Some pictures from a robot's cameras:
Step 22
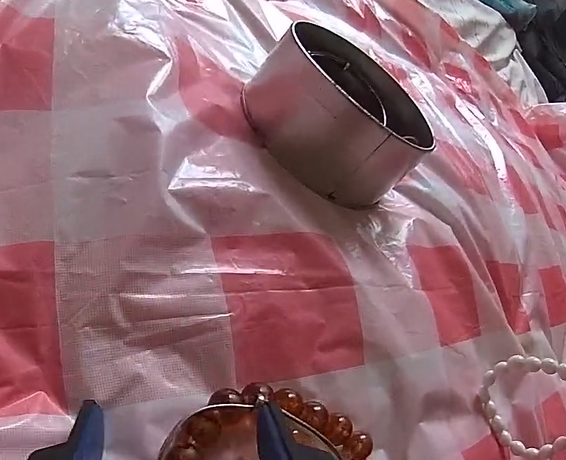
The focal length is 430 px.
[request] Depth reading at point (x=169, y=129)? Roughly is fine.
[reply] That's 16 cm.
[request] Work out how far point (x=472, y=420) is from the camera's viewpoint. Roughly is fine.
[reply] Estimated at 19 cm.
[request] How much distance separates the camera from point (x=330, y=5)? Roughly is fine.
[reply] Depth: 39 cm.
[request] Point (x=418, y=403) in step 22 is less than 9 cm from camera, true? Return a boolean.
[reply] false
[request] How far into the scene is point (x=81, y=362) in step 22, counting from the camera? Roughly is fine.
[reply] Maybe 11 cm.
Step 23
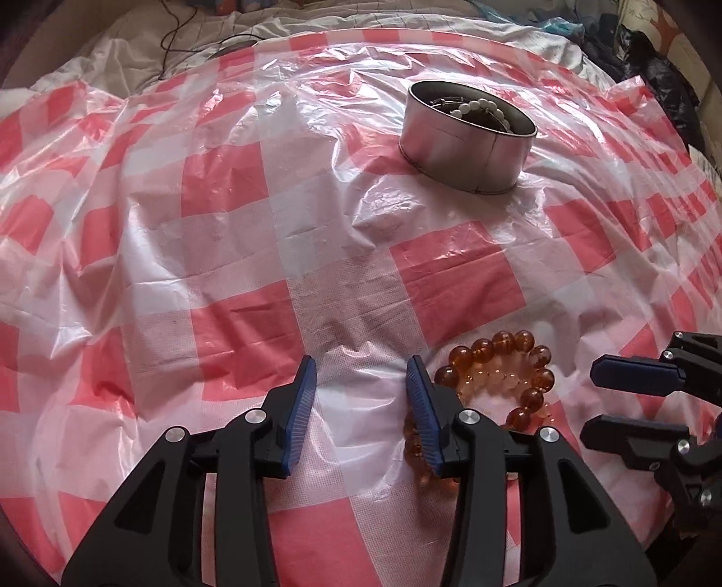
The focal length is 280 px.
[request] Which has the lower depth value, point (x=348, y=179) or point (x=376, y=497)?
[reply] That's point (x=376, y=497).
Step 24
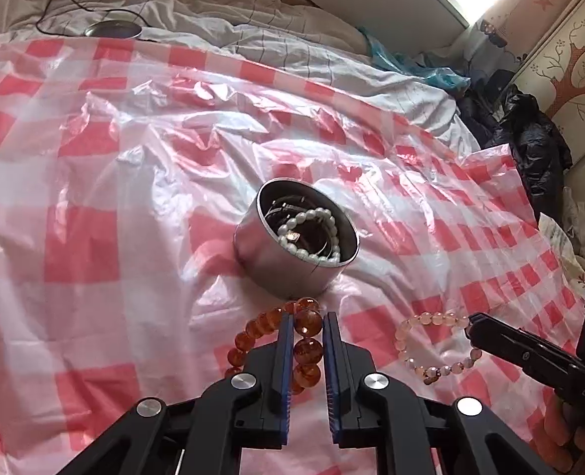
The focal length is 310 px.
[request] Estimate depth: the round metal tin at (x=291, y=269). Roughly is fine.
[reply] Looks like 23 cm.
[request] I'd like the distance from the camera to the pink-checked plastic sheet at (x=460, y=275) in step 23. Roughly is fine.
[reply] Looks like 13 cm.
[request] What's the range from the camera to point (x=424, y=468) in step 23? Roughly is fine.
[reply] Its depth is about 9 cm.
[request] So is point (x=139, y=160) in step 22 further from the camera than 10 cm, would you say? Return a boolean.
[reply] true
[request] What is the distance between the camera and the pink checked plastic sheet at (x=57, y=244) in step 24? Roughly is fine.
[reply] 16 cm, roughly.
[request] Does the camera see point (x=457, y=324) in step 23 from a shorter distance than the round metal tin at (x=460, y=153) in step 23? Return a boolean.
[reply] true
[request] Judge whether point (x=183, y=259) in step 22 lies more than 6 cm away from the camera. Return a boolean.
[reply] true
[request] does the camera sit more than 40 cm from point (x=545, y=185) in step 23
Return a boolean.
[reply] false
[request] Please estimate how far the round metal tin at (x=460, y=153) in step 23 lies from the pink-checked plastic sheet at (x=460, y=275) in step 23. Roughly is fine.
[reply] The distance is about 8 cm.
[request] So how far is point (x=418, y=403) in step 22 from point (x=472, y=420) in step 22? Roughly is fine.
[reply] Straight line: 5 cm.
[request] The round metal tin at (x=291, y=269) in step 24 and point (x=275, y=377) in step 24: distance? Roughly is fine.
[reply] It comes to 15 cm.
